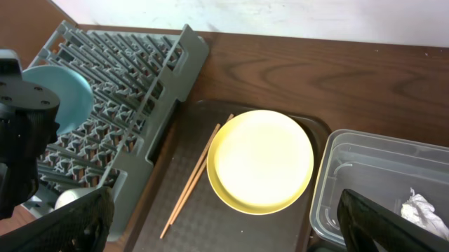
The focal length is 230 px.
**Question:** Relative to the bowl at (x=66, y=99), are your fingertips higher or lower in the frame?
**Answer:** lower

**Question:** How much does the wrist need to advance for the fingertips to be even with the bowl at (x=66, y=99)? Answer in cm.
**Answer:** 27.3

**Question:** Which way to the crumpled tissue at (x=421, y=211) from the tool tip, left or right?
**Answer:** right

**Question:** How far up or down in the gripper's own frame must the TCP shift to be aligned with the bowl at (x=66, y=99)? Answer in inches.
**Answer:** 1.6 down

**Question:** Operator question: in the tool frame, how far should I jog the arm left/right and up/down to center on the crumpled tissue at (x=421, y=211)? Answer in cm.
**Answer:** 25.5 to the right, 15.1 down

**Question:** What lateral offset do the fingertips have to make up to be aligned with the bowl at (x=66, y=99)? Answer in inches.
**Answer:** 9.9 to the left

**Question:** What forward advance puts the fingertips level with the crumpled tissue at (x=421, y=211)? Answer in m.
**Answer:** 0.149

